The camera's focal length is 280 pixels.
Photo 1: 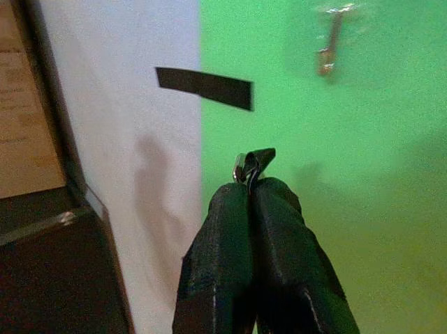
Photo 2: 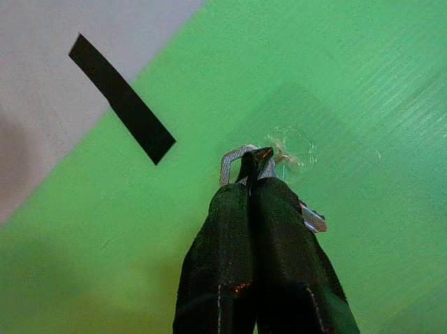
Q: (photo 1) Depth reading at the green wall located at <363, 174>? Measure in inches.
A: Roughly 4.7 in from the viewpoint.
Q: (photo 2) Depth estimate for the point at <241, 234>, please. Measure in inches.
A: Its depth is about 2.7 in.
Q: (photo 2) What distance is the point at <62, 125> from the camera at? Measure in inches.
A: Close to 7.0 in.
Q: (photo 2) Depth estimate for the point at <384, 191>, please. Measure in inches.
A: Approximately 4.3 in.
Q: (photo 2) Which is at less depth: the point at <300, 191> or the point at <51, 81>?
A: It's the point at <300, 191>.
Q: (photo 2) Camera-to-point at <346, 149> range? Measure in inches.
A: That's 4.6 in.
